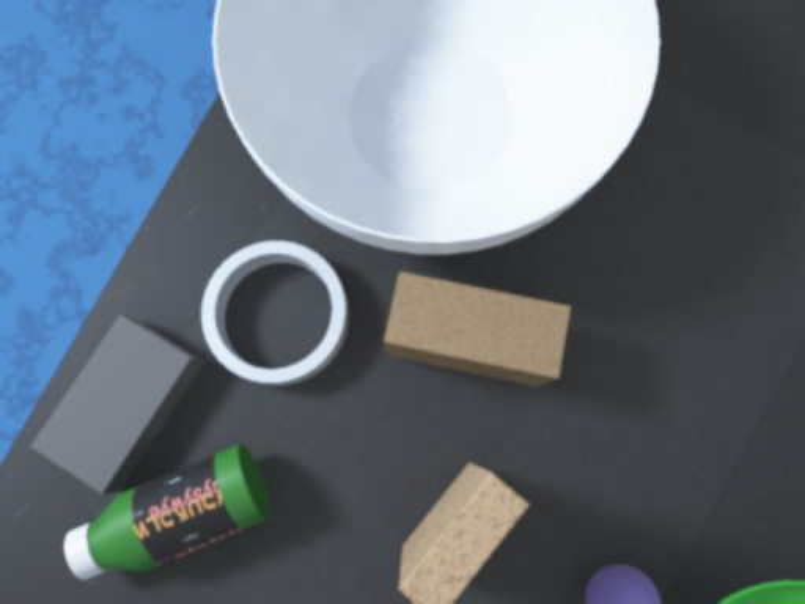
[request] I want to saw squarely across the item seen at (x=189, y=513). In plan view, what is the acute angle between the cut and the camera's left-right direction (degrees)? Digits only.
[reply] 72
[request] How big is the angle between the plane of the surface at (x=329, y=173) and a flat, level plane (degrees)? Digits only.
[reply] 40
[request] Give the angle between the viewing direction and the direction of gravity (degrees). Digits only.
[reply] 11
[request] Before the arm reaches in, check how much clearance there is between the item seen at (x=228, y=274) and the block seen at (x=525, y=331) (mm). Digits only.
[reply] 31
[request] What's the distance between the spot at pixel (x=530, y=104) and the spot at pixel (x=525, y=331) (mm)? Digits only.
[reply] 175
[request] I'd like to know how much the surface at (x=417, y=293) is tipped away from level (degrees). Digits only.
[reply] 0
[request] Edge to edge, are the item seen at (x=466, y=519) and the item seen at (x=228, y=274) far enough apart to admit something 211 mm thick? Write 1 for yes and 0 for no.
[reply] 0
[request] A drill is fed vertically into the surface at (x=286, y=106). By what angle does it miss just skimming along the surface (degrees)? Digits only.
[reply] 45
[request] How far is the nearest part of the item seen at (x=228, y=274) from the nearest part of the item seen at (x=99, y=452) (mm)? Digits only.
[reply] 12
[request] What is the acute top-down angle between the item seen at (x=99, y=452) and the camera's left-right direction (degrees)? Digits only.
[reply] 59
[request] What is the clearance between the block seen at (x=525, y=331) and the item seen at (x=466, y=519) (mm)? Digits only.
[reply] 57
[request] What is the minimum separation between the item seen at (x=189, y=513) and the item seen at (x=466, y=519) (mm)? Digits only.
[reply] 83
